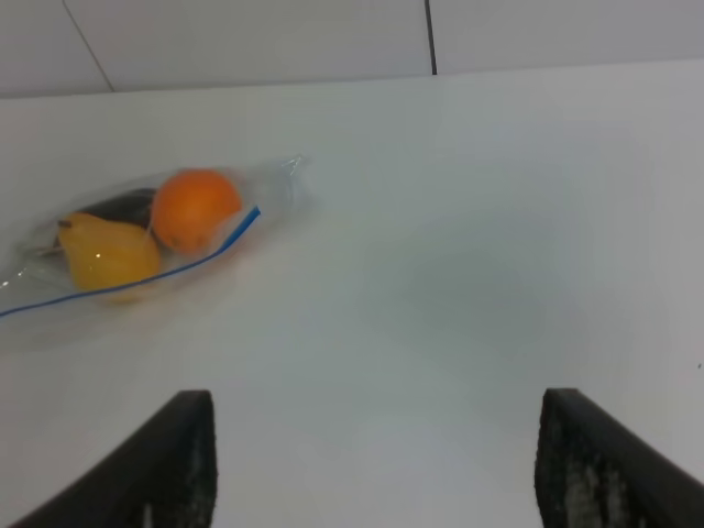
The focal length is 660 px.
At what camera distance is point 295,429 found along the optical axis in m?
0.484

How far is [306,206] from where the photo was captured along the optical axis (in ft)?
2.052

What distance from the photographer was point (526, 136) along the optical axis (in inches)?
24.93

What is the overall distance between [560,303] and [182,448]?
0.453 meters

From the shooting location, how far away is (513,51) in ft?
2.216

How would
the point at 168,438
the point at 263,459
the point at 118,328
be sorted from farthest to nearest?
the point at 118,328 > the point at 263,459 > the point at 168,438

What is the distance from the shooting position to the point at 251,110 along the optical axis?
0.733 meters

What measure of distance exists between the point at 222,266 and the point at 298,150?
158mm

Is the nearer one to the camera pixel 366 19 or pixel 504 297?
pixel 504 297

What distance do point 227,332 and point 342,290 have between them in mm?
102

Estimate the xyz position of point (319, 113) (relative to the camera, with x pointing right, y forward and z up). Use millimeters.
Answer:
(-32, 710, 165)

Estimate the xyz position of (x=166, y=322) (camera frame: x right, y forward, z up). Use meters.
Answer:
(-0.156, 0.568, -0.047)

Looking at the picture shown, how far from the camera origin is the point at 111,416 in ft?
1.709

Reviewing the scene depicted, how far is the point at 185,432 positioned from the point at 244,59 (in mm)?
683

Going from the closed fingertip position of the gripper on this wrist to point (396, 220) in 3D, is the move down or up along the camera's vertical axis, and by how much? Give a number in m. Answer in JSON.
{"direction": "up", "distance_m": 0.074}

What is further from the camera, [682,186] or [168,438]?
[682,186]

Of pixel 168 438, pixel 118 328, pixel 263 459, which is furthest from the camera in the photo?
pixel 118 328

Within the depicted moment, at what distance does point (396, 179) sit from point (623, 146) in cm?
20.5

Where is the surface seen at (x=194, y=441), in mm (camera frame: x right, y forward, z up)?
(-25, 106, -28)

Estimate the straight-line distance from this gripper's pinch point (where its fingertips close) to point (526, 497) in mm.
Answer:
344

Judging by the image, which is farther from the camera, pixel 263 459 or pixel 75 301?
pixel 75 301

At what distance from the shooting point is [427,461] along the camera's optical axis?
451 mm

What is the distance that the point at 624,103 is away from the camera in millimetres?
639

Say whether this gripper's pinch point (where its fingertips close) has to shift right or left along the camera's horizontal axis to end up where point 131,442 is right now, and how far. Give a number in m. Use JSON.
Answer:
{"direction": "left", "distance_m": 0.036}

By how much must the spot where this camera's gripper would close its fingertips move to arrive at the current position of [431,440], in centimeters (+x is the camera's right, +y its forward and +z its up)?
(5.2, 34.0, -8.9)

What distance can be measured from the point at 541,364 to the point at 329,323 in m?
0.167

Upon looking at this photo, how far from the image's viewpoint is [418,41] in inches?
26.72
